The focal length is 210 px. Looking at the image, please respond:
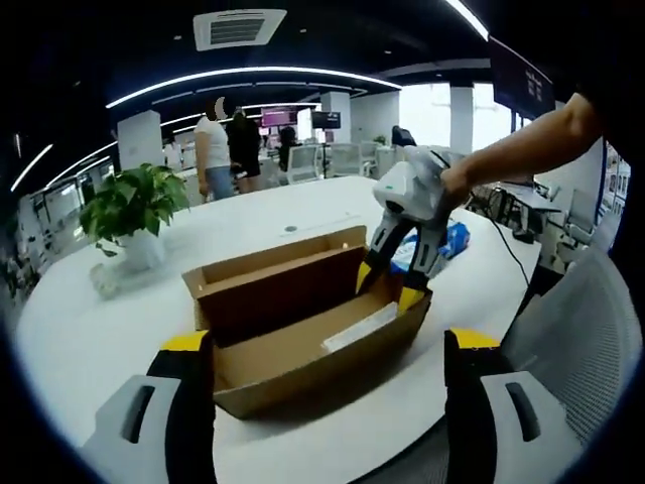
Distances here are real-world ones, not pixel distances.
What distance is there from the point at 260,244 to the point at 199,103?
633.0 cm

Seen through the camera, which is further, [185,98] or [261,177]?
[185,98]

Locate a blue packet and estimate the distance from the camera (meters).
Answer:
(457, 240), 0.481 meters

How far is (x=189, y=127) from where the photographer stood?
4.71m

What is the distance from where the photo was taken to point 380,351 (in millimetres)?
243

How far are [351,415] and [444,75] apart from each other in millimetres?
5843

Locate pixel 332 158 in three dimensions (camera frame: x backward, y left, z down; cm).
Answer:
(-336.2, -2.6, -134.2)

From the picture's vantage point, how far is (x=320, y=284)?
0.34m

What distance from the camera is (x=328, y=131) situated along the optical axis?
154.61 inches

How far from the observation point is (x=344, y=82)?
16.535 feet

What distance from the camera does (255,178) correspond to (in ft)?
9.09

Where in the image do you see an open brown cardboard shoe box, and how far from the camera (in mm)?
(302, 378), 182 mm

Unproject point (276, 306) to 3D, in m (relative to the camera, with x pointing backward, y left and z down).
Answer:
(-0.313, 0.084, 0.103)

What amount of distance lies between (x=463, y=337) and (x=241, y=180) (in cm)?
303.4

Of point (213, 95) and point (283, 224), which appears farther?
point (213, 95)

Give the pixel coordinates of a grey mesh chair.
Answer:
[574, 353]

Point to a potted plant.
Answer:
(134, 207)

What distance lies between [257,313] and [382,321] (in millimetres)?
184

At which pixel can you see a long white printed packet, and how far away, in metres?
(359, 327), 0.242 metres

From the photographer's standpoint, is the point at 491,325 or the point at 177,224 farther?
the point at 177,224

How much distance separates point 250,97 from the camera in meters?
5.12

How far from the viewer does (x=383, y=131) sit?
5.74 meters
